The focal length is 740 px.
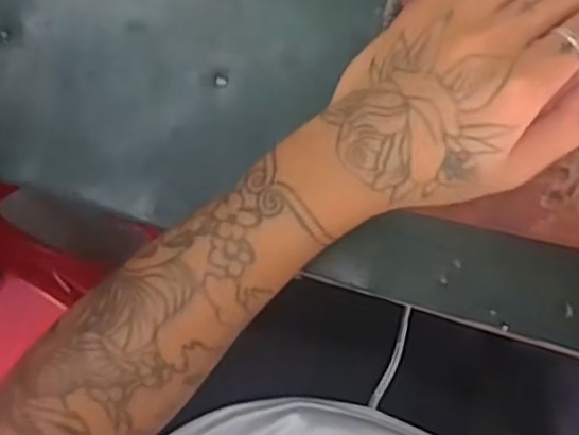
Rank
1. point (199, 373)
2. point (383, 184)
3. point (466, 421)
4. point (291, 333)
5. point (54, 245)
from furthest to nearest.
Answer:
point (54, 245), point (291, 333), point (466, 421), point (199, 373), point (383, 184)

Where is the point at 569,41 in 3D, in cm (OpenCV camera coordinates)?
(12.3, -7.7, 31.9)

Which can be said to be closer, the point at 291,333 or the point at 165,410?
the point at 165,410

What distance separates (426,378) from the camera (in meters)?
0.562

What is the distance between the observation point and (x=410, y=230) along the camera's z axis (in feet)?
1.446

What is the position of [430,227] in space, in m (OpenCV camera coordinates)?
(0.082, 0.005, 0.439)

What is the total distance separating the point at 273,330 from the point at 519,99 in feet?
1.289

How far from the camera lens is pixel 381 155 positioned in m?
0.346

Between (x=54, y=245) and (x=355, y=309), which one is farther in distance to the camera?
(x=54, y=245)

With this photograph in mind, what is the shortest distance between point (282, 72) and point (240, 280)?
129mm

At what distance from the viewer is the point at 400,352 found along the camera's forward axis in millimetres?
577

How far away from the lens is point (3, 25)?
42.7 cm

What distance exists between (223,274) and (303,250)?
4.1 centimetres

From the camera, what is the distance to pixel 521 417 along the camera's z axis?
22.60 inches

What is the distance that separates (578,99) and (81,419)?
28.9cm

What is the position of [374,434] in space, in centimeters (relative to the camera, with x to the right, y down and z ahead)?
(5.9, 14.9, 54.6)

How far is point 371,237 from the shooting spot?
1.456ft

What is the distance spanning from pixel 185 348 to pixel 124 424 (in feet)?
0.171

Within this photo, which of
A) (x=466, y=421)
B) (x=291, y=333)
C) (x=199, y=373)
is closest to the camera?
(x=199, y=373)

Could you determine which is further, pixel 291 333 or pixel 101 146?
pixel 291 333

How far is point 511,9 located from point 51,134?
26.9 cm

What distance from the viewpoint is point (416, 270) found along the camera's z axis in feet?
1.460

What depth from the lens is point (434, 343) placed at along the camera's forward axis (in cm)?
56.7
